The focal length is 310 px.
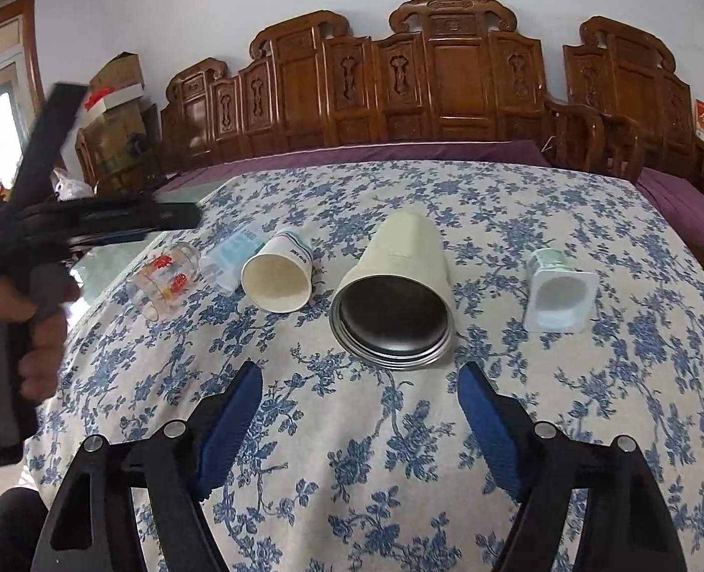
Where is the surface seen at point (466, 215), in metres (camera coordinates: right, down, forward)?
(0.162, -0.101, 0.413)

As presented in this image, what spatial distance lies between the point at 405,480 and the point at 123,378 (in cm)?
31.9

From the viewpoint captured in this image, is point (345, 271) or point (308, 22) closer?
point (345, 271)

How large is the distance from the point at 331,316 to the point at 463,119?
1161mm

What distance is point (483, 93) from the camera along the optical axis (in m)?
0.969

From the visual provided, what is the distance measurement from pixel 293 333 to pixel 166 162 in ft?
6.519

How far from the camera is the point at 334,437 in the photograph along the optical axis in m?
0.206

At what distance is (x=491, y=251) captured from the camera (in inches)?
13.40

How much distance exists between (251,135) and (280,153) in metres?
0.209

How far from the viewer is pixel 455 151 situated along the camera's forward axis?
3.156ft

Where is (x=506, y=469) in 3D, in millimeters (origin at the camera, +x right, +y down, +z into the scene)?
(42, 51, 67)

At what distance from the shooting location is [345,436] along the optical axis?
20.5cm

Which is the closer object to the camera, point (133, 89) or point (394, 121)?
point (394, 121)

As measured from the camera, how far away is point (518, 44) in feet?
2.645

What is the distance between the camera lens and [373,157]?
3.399 feet

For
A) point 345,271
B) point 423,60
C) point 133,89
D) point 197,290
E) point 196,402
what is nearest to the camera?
point 196,402

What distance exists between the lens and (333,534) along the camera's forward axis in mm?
149

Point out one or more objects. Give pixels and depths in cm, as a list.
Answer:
- cream tumbler (397, 295): 23.5 cm
- tabletop (614, 401): 16.8 cm
